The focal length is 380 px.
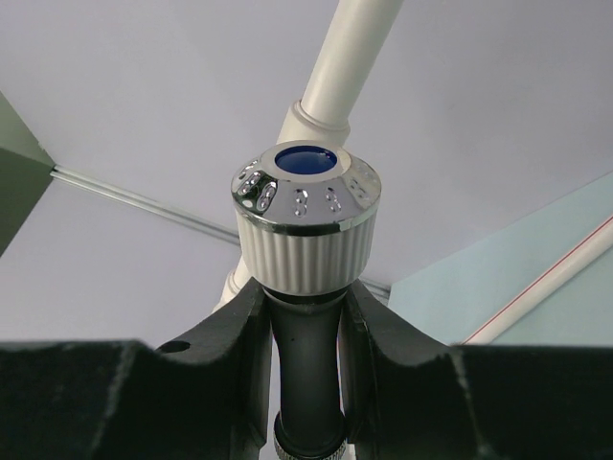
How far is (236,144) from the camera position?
2.118ft

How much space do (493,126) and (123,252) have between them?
33.91 inches

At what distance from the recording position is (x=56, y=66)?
589 mm

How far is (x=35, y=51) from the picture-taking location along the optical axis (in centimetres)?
56.8

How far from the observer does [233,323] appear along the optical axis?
0.090 m

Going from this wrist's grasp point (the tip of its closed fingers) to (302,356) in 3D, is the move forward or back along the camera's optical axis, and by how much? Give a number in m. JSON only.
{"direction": "back", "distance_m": 0.038}

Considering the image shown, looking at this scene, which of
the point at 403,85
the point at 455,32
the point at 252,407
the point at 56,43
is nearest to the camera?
the point at 252,407

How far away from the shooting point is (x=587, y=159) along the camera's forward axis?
473 mm

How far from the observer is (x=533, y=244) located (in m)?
0.565

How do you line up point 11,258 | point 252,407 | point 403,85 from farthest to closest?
point 11,258 > point 403,85 > point 252,407

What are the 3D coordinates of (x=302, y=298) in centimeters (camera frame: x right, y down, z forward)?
(-0.2, 1.7, 9.9)

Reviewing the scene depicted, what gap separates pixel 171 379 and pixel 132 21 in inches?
21.78

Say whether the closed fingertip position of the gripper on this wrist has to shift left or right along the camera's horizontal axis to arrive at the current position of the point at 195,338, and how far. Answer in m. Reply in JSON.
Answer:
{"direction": "left", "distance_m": 0.023}

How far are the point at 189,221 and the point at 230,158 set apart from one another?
0.349 meters

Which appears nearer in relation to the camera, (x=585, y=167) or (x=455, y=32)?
(x=455, y=32)

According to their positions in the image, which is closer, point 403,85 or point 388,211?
point 403,85

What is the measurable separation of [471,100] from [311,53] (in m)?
0.196

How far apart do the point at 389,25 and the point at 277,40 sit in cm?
32.4

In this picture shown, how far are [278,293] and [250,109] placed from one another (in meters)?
0.507

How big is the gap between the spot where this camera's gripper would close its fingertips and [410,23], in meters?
0.334

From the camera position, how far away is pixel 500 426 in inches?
1.19

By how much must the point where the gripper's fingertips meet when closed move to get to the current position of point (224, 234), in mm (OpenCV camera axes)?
(-227, -13, 838)

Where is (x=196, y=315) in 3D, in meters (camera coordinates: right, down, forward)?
(-0.283, 0.206, 0.926)

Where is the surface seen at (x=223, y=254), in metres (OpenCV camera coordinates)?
(-0.231, 0.057, 0.991)

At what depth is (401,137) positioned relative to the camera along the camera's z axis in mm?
523

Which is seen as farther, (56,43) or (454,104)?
(56,43)

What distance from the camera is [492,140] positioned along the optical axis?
48.4cm
